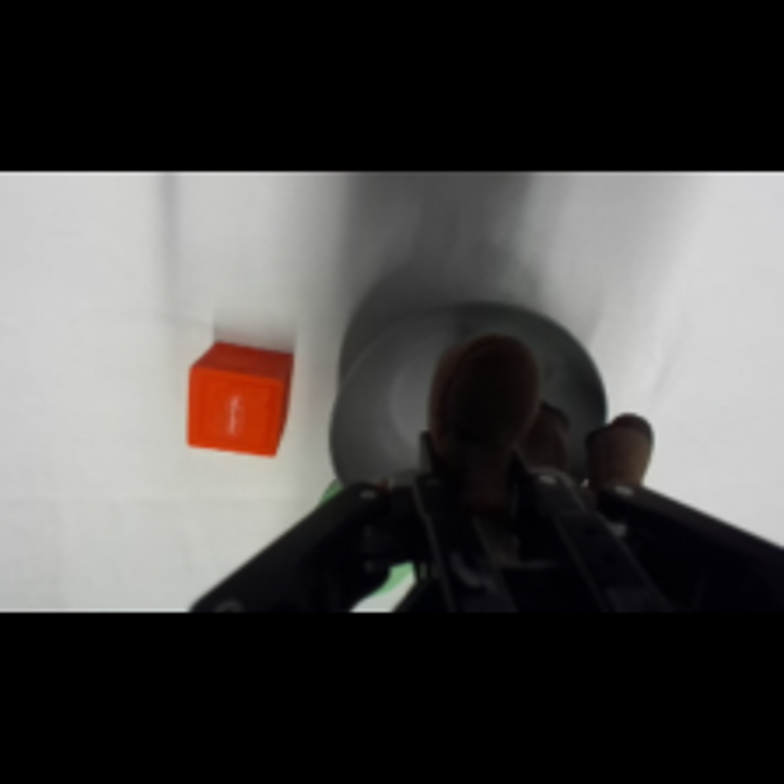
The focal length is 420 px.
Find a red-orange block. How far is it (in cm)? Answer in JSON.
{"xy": [239, 397], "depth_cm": 25.7}
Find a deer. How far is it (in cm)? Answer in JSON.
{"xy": [488, 393], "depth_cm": 13.6}
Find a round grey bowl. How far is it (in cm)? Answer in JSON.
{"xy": [376, 376], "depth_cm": 29.5}
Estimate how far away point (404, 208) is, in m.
0.27
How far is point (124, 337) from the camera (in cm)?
28.8
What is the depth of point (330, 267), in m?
0.28
